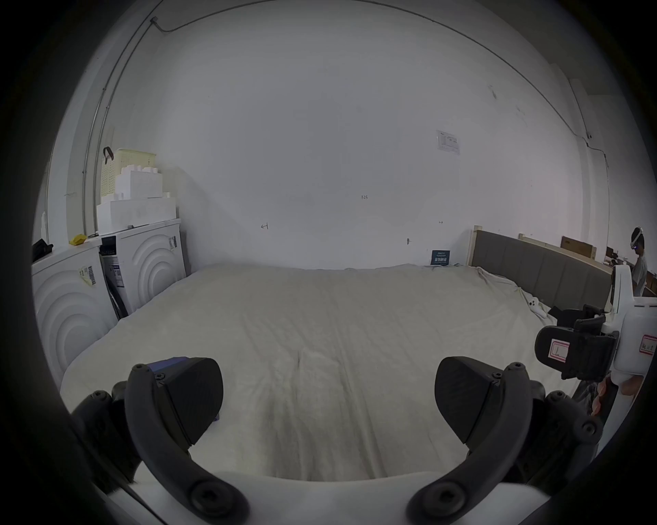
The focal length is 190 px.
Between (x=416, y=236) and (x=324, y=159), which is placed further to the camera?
(x=416, y=236)

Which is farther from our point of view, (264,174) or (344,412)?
(264,174)

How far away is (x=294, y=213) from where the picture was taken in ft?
3.980

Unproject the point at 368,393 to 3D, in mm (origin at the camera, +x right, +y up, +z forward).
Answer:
(89, -295, 369)

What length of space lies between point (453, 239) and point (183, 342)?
68.64 inches

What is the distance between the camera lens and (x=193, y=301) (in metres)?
0.690

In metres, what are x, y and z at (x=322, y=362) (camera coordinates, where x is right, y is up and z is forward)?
(-0.018, -0.260, 0.463)

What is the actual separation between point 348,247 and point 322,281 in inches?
15.41

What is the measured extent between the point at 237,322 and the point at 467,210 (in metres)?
1.713

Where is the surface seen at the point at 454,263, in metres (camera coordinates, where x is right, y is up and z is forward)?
(1.037, -0.002, 1.391)

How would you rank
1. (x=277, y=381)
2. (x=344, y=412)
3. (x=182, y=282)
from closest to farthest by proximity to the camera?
1. (x=344, y=412)
2. (x=277, y=381)
3. (x=182, y=282)

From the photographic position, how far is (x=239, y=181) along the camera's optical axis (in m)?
1.125

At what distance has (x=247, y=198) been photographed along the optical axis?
1.163 metres

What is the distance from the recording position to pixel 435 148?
113.7 centimetres

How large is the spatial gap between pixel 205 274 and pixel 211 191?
585 millimetres

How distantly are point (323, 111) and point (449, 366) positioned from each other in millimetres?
1427

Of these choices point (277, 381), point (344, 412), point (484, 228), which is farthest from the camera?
point (484, 228)

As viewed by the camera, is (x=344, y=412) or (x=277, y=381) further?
(x=277, y=381)

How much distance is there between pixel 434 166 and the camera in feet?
3.861

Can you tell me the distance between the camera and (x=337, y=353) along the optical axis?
49.6cm

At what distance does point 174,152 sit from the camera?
0.998 m

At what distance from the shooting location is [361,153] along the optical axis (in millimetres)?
1132

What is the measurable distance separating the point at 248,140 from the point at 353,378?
1.395 metres
